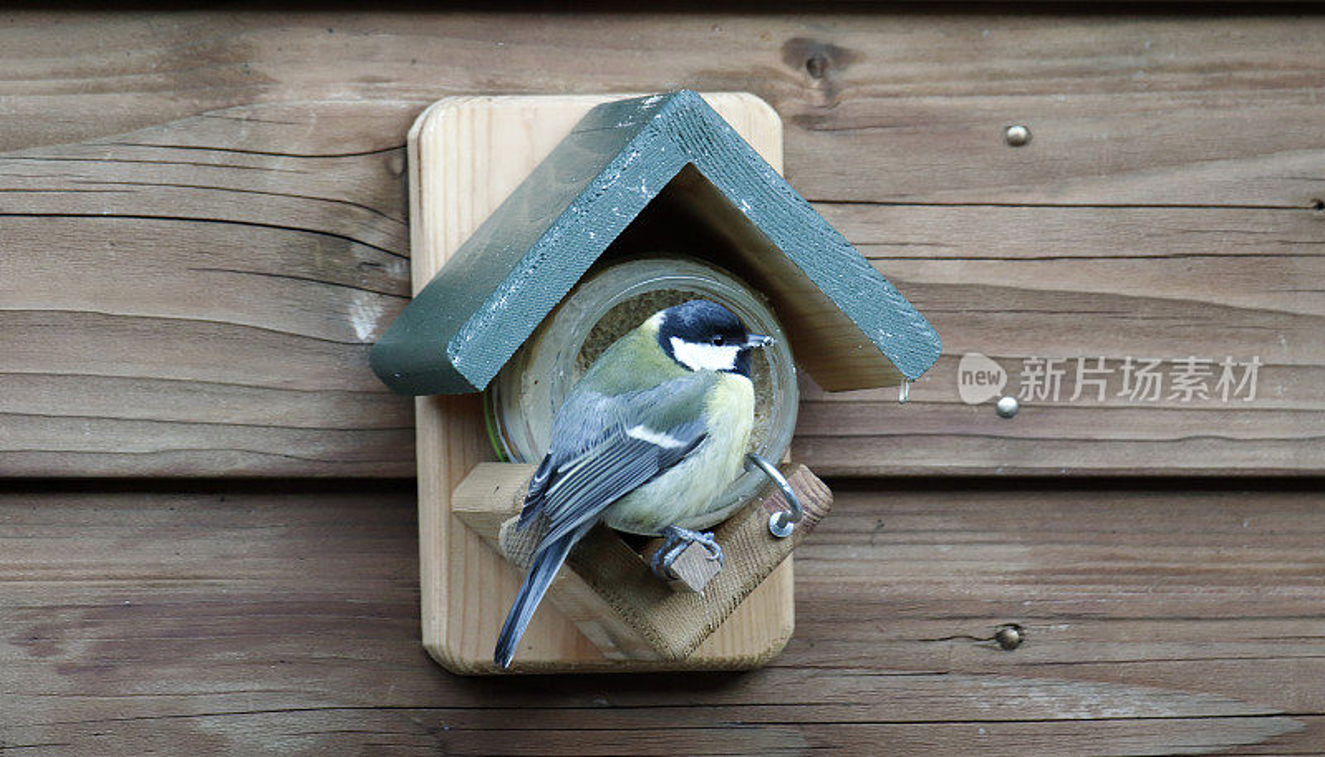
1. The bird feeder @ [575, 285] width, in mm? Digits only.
167
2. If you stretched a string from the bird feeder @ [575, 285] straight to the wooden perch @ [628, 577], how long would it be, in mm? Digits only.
87
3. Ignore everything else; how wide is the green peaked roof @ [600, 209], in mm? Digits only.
132
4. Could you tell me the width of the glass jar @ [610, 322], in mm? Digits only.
87
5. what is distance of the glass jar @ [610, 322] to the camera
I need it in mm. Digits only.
625
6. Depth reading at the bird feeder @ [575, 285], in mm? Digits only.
594
